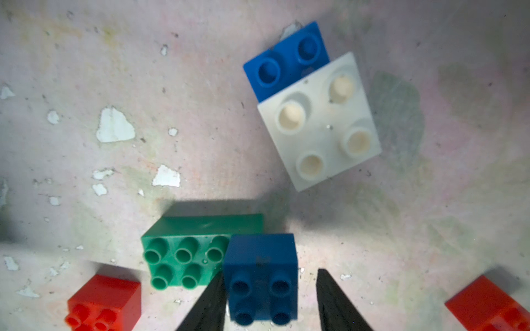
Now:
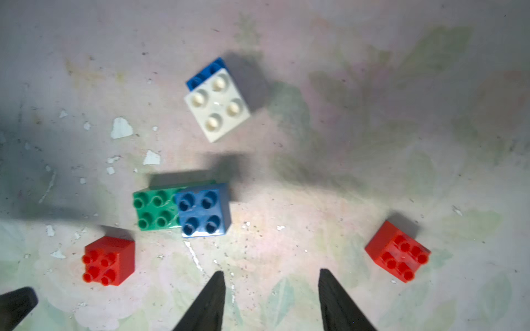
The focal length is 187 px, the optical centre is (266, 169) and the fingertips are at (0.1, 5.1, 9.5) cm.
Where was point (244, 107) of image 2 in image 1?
[375, 137]
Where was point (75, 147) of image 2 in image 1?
[35, 150]
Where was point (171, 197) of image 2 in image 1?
[204, 249]
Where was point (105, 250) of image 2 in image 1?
[99, 304]
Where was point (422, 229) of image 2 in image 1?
[521, 287]
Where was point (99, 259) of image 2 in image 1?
[91, 318]
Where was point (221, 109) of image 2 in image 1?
[333, 136]
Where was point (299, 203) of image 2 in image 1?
[376, 250]
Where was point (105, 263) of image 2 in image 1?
[102, 326]
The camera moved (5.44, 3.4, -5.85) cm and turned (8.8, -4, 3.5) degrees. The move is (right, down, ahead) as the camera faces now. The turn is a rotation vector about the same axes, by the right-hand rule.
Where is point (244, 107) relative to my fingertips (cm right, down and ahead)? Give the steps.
Match in image 1: (375, 137)
Lens distortion: small
With the camera's turn undone = (375, 137) rotated by (-8.8, 4, -3.5) degrees = (390, 158)
Parallax in x = 390 - 244 = 146 px
Pixels from centre = 390 - 266 = 124 px
Depth = (focal length × move right - pixels from centre × move ahead) / parallax = (187 × 5.44 - 124 × (-5.85)) / 146 = (1017.28 - (-725.4)) / 146 = 1742.68 / 146 = 11.9 cm
Right of the camera ≈ -1.4 cm
Down from the camera ≈ -3.7 cm
From the fingertips = (right, down, depth) - fingertips = (-1.4, -3.7, 11.9) - (0.1, 5.1, 9.5) = (-1.5, -8.8, 2.4) cm
Between the fingers? no
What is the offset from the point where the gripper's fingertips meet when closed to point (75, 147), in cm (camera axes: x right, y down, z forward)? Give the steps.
Match in image 1: (35, 150)
Lens distortion: small
With the camera's turn undone = (35, 150) rotated by (-8.8, 4, -3.5) degrees = (65, 192)
Parallax in y = 192 - 147 = 45 px
Pixels from centre = 192 - 169 = 23 px
Depth = (focal length × move down - pixels from centre × move ahead) / parallax = (187 × 3.4 - 23 × (-5.85)) / 45 = (635.8 - (-134.55)) / 45 = 770.35 / 45 = 17.1 cm
Right of the camera = (x - centre x) × depth / focal length = (75 - 266) × 17.1 / 187 = -17.5 cm
Down from the camera = (y - centre y) × depth / focal length = (147 - 169) × 17.1 / 187 = -2.0 cm
From the fingertips = (right, down, depth) - fingertips = (-17.5, -2.0, 17.1) - (0.1, 5.1, 9.5) = (-17.6, -7.1, 7.6) cm
Between the fingers? no
